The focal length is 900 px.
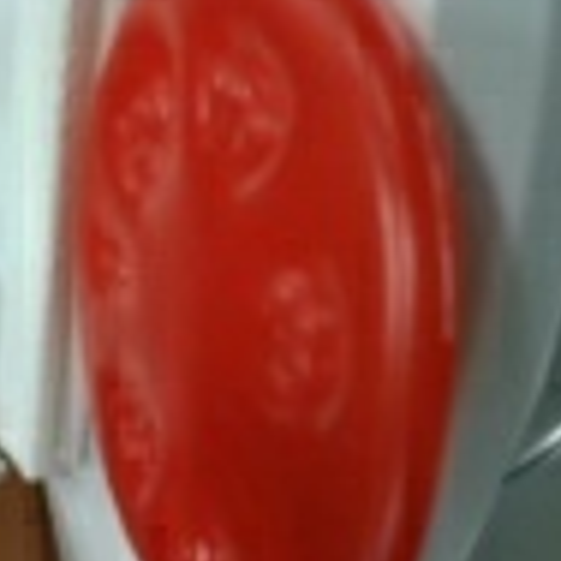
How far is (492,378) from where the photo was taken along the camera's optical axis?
0.240 feet

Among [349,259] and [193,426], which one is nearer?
[349,259]

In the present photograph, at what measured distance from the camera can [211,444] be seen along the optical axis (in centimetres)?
8.1

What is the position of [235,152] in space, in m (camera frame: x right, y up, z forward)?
(-0.004, 0.010, 0.074)

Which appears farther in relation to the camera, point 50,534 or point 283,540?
point 50,534

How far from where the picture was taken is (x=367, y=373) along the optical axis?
60mm

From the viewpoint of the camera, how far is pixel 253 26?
70 mm

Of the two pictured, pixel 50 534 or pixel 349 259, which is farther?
pixel 50 534

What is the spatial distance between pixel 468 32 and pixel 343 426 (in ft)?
0.093

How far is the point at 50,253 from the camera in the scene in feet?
0.358

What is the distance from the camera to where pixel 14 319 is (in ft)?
0.387

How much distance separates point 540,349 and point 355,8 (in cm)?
3.2

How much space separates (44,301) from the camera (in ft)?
0.366

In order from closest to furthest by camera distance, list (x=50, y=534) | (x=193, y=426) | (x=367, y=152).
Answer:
(x=367, y=152) → (x=193, y=426) → (x=50, y=534)

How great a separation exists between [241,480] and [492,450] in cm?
2.2

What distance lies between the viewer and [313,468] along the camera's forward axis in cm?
6.6

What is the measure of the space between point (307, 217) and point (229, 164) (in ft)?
0.040

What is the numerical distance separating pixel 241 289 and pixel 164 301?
16mm

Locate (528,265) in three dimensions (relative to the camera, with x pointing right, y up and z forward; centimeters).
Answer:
(1.9, 0.1, 7.0)

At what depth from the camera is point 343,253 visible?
62 millimetres

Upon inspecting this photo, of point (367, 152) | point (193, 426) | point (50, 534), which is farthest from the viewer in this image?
point (50, 534)

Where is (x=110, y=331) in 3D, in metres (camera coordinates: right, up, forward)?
(-0.019, -0.006, 0.101)
